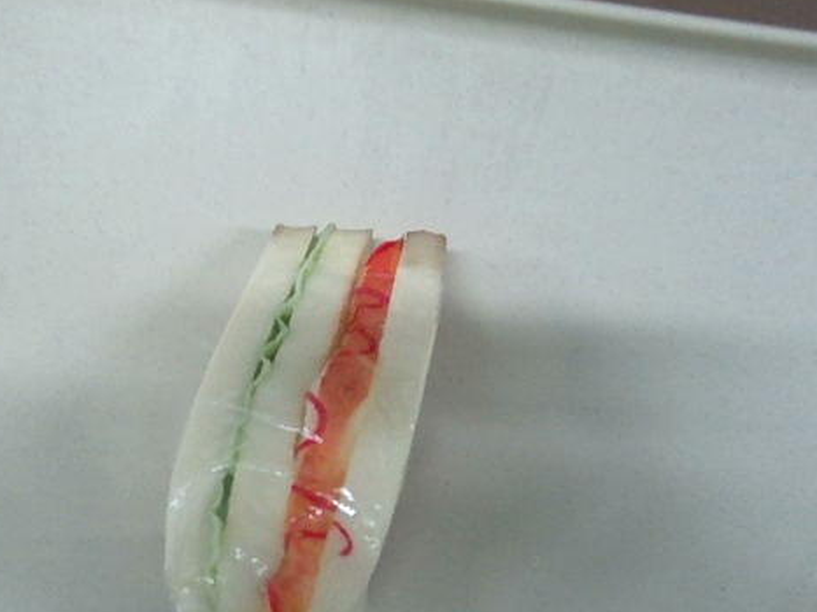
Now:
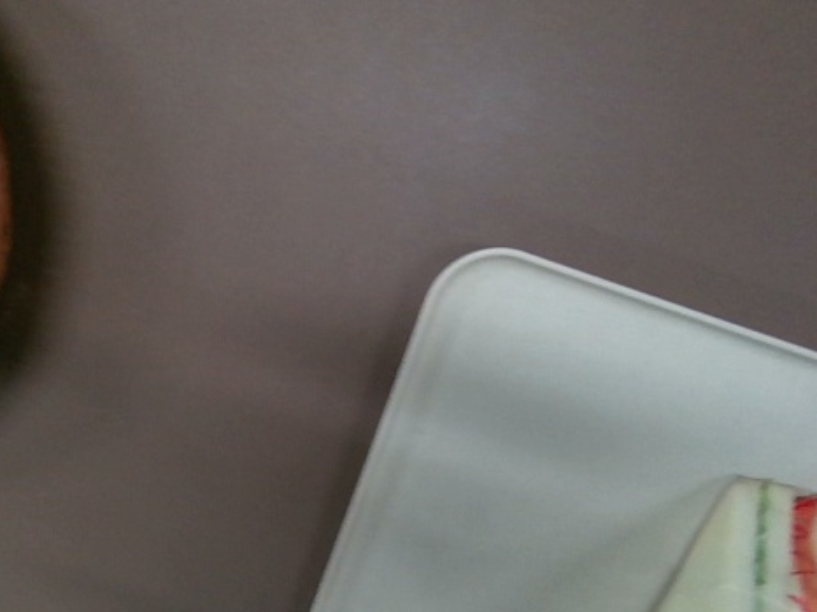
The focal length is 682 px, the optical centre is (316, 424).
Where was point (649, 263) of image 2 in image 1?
out of view
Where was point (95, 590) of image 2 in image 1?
out of view
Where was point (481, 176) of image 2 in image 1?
out of view
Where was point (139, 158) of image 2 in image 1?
out of view
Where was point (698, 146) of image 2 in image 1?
out of view
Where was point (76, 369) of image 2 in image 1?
out of view
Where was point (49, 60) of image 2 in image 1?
out of view
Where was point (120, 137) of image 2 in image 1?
out of view
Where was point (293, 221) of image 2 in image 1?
out of view
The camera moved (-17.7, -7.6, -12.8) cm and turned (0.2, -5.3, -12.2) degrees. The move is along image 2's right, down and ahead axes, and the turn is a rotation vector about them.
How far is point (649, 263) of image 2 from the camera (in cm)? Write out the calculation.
Match in image 1: out of view, so can't triangulate
Depth: about 31.0 cm
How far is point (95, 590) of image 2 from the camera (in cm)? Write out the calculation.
Match in image 1: out of view, so can't triangulate
Depth: about 42.4 cm
